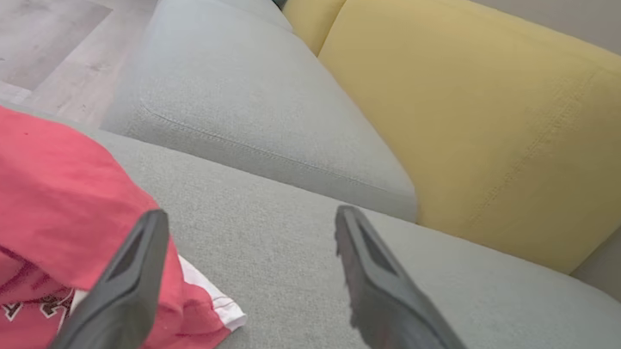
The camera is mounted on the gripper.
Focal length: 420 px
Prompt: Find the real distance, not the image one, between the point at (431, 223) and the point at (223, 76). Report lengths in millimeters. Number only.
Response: 477

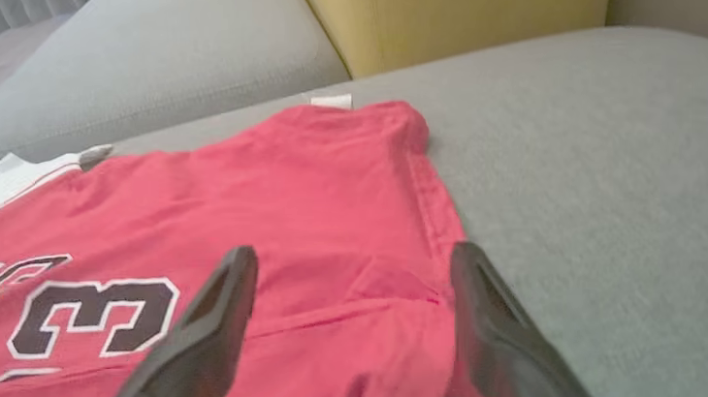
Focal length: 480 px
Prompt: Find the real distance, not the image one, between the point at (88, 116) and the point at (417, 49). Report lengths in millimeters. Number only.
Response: 411

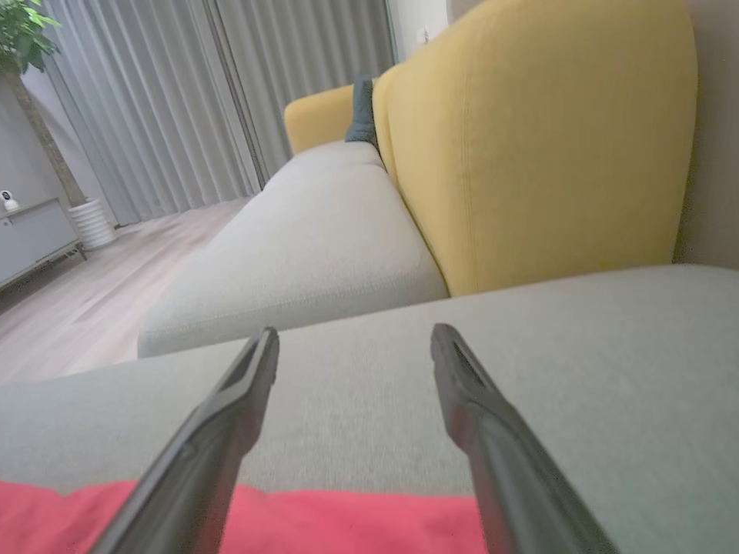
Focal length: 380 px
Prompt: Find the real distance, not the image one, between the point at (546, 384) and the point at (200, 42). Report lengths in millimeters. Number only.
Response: 3931

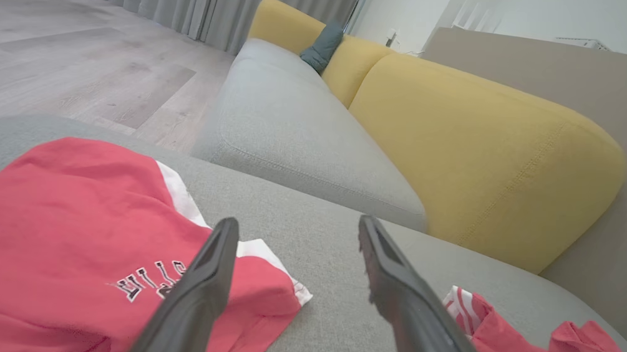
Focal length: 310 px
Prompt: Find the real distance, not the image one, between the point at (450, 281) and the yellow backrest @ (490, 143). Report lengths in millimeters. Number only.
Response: 462

